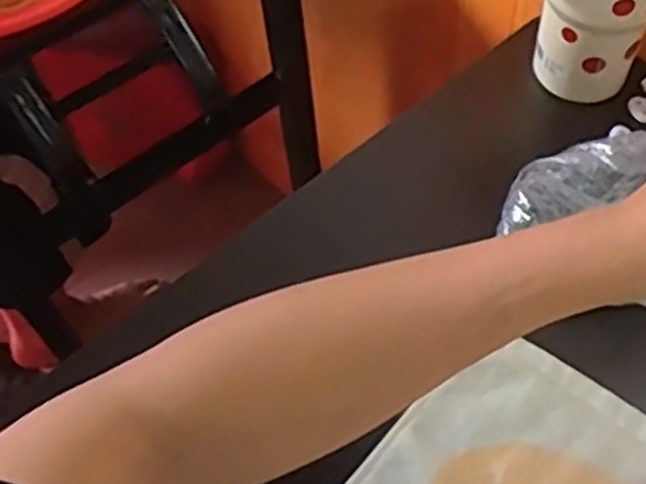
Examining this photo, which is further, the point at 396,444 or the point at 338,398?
the point at 396,444

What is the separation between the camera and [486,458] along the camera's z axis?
43.9 cm

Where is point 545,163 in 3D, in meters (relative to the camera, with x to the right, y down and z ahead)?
(0.141, -0.050, 0.495)

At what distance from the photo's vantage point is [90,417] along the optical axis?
331mm

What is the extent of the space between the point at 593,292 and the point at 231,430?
0.510ft

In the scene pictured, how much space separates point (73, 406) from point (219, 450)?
0.060 meters

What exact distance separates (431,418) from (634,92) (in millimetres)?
300

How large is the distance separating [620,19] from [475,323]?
27.8 centimetres

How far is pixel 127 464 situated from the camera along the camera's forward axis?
32.1 centimetres

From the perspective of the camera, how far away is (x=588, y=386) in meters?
0.454

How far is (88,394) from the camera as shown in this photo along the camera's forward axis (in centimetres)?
34.2

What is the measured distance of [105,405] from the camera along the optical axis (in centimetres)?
33.4

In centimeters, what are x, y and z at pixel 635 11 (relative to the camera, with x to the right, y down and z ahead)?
(20.3, -15.0, 49.6)

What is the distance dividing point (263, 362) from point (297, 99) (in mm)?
672

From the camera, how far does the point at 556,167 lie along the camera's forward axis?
0.492 metres

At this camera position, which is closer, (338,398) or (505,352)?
(338,398)

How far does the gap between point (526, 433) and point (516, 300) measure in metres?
0.147

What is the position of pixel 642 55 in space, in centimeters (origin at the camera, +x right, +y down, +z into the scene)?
(24.1, -14.1, 57.6)

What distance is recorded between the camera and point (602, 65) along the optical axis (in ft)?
1.787

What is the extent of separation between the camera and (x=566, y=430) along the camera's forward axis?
442 millimetres
